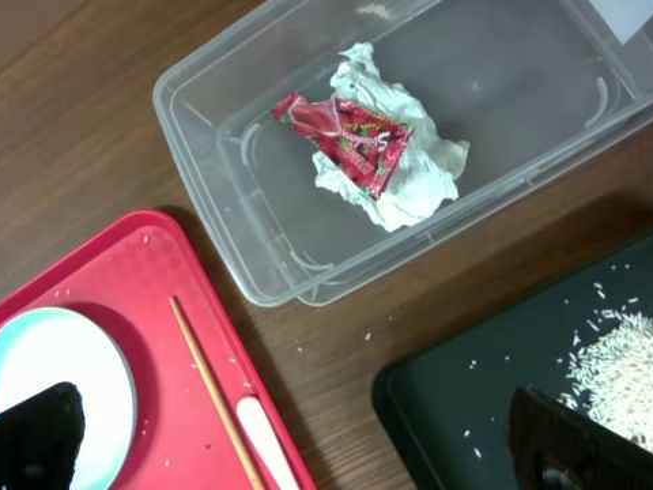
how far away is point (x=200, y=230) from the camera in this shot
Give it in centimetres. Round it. Approx. 40 centimeters
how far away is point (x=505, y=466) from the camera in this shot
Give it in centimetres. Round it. Approx. 33 centimeters
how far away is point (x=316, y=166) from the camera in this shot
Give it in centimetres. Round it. Approx. 35 centimeters
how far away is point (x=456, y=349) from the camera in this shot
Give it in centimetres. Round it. Approx. 34 centimeters
